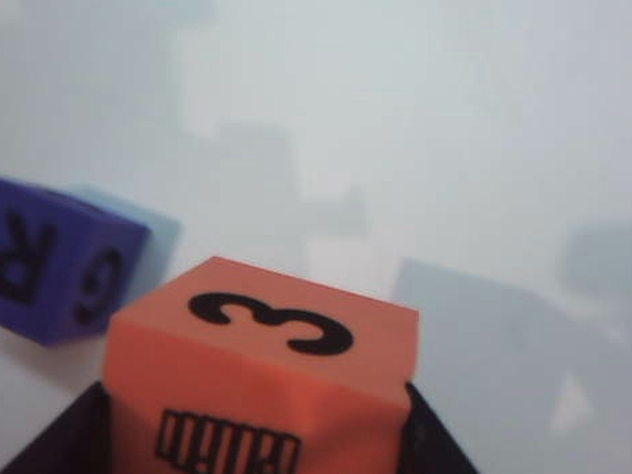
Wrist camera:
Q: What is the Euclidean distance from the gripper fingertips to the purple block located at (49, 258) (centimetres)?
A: ~16.1cm
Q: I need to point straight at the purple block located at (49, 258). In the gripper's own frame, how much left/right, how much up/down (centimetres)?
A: 9.2cm to the left, 6.7cm down
